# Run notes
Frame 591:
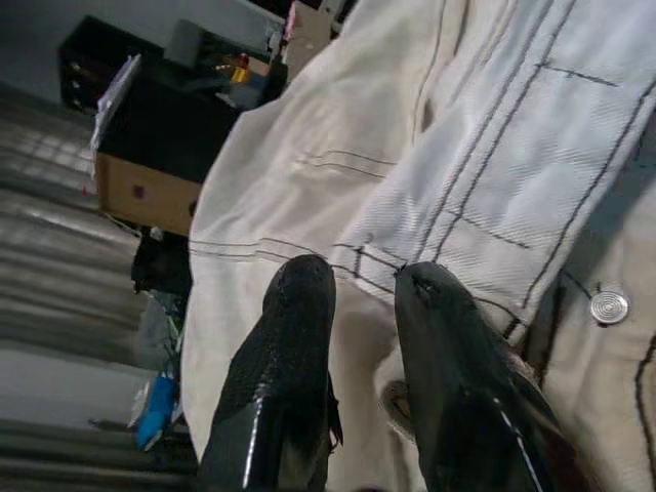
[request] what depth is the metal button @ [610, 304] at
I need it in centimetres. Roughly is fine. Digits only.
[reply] 9
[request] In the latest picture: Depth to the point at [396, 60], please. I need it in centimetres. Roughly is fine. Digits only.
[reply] 20
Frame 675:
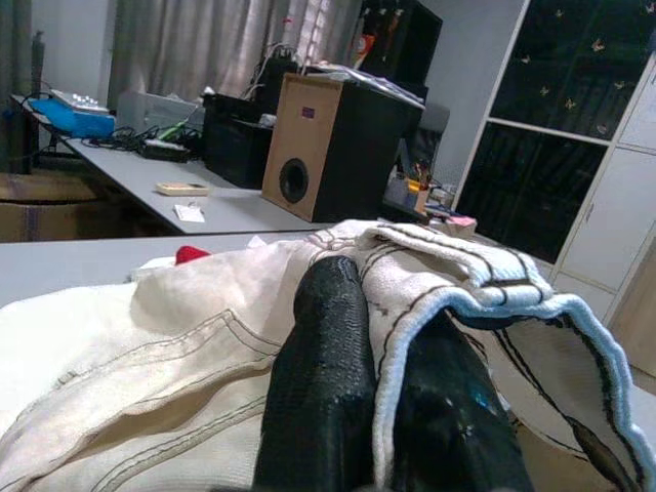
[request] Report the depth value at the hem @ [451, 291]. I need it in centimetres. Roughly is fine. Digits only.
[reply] 6
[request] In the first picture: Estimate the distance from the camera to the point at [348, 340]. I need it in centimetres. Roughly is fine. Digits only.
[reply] 11
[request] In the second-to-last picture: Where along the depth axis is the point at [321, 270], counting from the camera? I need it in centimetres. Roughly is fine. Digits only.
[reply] 9
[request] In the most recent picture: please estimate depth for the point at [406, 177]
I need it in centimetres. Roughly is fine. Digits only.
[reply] 125
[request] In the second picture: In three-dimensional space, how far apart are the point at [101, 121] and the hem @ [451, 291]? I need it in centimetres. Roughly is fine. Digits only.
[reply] 130
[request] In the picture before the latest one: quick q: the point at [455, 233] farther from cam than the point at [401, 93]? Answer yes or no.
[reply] no
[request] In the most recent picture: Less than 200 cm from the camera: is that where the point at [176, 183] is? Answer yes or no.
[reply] yes
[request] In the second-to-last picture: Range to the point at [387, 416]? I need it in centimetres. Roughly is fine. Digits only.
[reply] 10
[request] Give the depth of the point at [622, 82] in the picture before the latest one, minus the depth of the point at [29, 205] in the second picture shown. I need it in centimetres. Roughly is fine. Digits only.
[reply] -93
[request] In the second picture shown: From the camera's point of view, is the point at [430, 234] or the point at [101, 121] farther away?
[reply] point at [101, 121]
